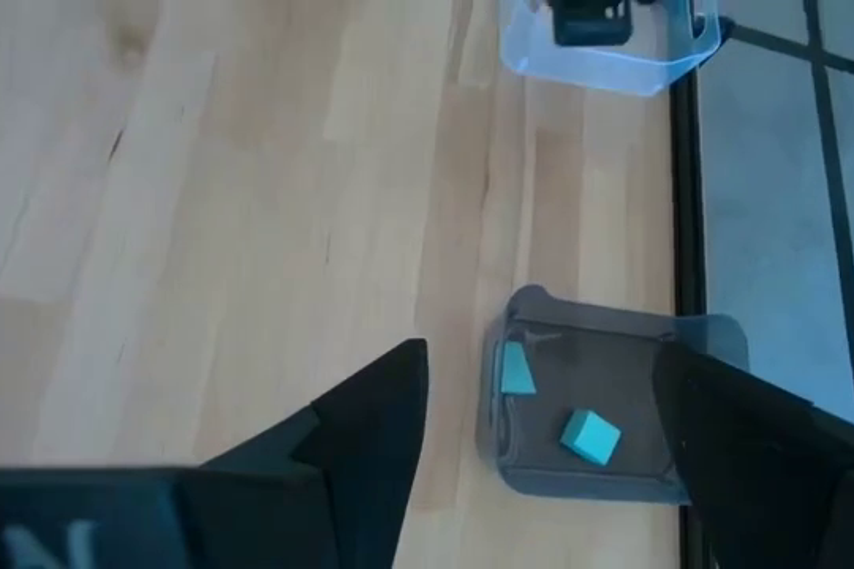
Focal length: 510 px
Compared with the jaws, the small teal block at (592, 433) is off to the right.
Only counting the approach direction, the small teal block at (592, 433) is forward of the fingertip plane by 233 millimetres.
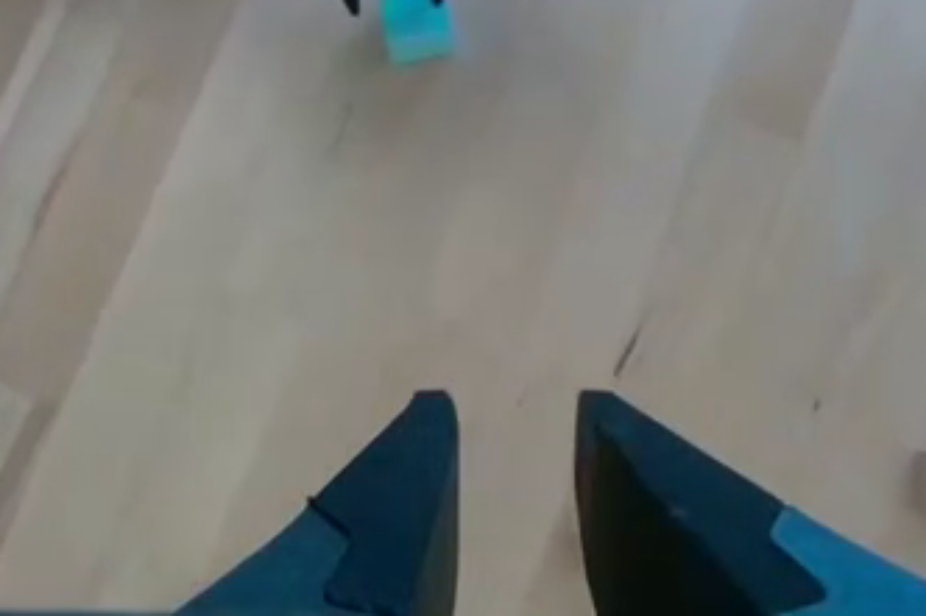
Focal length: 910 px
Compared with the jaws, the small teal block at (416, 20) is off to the left.
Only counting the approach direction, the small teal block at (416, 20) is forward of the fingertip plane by 341 millimetres.
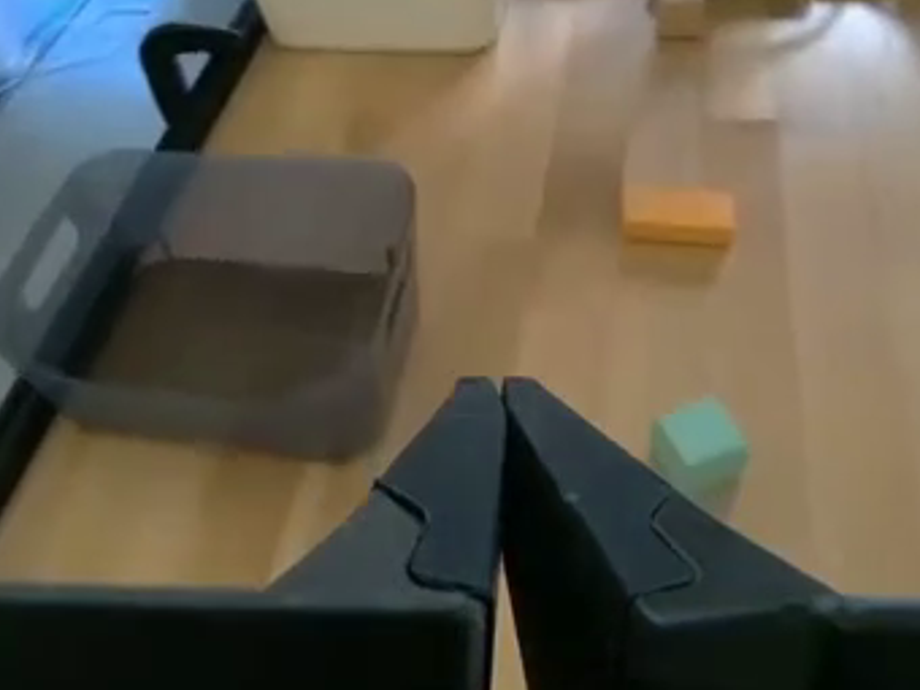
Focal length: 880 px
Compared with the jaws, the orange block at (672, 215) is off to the right.
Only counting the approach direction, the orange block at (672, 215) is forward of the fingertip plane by 391 millimetres.
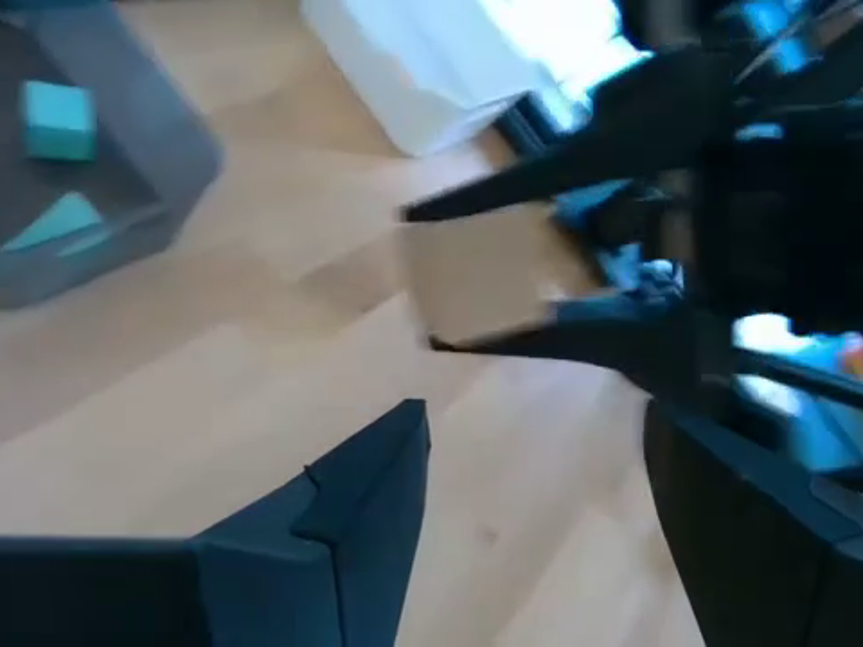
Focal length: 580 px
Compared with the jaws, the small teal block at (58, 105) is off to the left.
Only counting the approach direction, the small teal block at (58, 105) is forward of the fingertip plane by 263 millimetres.
